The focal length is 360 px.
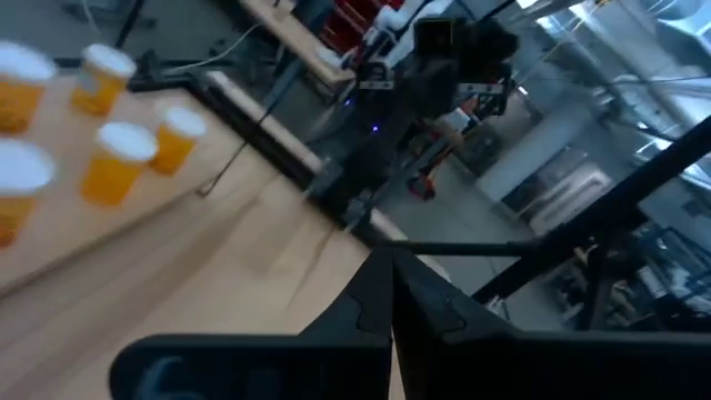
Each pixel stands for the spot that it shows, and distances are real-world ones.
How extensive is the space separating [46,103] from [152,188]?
134 millimetres

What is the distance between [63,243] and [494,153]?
4.706 m

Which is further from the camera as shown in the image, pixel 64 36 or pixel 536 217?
pixel 536 217

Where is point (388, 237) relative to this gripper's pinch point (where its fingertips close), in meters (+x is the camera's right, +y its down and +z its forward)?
(0.055, 0.053, 0.663)

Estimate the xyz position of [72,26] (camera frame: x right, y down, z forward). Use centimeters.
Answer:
(-158.2, -98.6, 197.7)

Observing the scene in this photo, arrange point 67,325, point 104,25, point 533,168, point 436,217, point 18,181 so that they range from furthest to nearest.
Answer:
point 533,168 > point 436,217 > point 104,25 > point 67,325 > point 18,181

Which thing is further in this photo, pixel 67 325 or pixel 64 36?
pixel 64 36

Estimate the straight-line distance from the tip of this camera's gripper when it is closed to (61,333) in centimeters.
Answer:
30.9

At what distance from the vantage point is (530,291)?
420.0cm

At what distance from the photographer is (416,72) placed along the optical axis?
15.12 inches

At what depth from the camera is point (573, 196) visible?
13.973ft

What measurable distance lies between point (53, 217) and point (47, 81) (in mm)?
117

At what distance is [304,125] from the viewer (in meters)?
3.079

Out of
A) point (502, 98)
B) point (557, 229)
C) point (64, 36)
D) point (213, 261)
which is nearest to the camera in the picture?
point (502, 98)

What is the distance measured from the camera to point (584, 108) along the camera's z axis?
4080mm

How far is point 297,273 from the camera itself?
20.67 inches

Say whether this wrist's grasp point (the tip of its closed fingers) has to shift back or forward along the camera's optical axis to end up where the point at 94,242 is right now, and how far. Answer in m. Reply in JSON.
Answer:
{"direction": "forward", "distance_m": 0.202}

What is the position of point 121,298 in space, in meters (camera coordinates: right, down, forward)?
(-0.219, 0.088, 0.330)

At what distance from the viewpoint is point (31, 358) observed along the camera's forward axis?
0.848 ft

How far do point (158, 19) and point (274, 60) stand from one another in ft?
3.004

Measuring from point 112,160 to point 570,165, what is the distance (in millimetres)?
4805

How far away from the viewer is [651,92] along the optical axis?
3532 mm

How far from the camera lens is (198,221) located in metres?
0.464

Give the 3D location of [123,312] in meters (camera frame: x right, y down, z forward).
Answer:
(-0.212, 0.099, 0.323)

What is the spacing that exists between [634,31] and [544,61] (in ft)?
2.939

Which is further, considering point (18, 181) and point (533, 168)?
point (533, 168)

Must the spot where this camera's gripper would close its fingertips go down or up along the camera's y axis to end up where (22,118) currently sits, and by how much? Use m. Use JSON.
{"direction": "up", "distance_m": 0.096}
